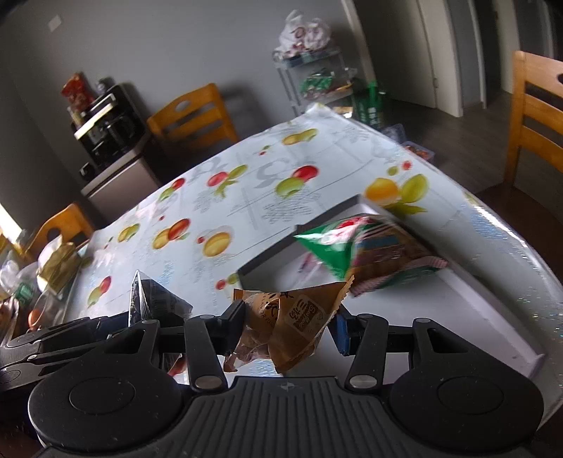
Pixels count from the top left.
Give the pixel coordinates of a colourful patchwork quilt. No colourful patchwork quilt visible.
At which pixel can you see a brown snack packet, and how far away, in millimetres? (296, 317), 116 millimetres
